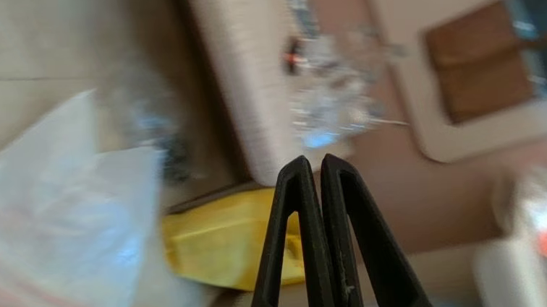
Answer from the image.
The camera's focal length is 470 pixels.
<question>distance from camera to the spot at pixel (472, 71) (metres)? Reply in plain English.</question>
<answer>The camera sees the spot at pixel (472, 71) at a depth of 1.101 m.</answer>
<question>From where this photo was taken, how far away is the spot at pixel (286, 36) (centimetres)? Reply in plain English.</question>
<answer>The depth of the spot at pixel (286, 36) is 115.3 cm.</answer>
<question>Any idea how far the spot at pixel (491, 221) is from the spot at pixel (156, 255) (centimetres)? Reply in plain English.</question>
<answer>The Euclidean distance from the spot at pixel (491, 221) to the spot at pixel (156, 255) measures 82.8 cm.</answer>
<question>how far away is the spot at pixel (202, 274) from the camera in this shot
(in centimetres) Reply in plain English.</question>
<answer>Along the camera's viewing axis, the spot at pixel (202, 274) is 114.8 cm out.</answer>
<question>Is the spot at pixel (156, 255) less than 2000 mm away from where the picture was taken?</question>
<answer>Yes.</answer>
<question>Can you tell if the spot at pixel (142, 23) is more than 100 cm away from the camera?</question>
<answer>Yes.</answer>
